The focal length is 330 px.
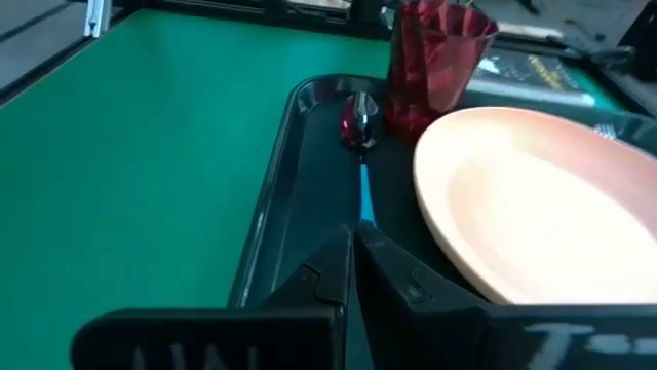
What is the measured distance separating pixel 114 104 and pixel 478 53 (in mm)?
362

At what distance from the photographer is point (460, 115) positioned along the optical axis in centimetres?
31.6

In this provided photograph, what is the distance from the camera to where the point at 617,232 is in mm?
267

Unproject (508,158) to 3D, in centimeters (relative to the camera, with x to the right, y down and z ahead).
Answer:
(17.6, -2.4, 32.2)

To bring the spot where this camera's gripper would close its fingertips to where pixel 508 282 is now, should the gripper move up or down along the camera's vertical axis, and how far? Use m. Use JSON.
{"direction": "down", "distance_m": 0.048}

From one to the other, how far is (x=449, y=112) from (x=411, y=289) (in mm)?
299

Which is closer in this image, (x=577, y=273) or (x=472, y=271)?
(x=472, y=271)

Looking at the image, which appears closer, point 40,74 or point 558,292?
point 558,292

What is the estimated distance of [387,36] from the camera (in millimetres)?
535

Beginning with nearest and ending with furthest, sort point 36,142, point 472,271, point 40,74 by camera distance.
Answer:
1. point 472,271
2. point 36,142
3. point 40,74

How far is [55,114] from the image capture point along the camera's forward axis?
32.8 cm

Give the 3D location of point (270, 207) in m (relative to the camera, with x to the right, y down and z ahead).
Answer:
(-0.041, 0.017, 0.245)

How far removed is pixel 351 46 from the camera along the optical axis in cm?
51.0

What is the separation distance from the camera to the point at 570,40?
561mm

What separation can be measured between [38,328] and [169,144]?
0.570 feet

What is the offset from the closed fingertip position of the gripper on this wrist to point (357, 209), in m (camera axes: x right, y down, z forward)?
(0.014, 0.002, 0.160)

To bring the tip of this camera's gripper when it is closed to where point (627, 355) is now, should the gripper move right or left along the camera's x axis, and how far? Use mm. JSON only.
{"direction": "right", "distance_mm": 22}

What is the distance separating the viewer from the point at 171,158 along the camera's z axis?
29.9 cm

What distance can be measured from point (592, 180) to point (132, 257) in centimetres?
38.7

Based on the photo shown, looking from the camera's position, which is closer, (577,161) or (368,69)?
(577,161)

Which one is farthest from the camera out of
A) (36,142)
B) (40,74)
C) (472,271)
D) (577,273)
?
(40,74)

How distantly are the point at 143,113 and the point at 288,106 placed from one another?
15.3cm

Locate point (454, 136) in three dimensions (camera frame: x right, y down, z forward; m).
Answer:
(0.118, -0.044, 0.308)

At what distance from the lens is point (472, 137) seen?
1.045 ft

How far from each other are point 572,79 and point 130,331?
0.579 meters

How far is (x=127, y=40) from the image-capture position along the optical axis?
0.459 metres

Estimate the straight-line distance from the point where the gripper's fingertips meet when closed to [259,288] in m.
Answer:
0.120
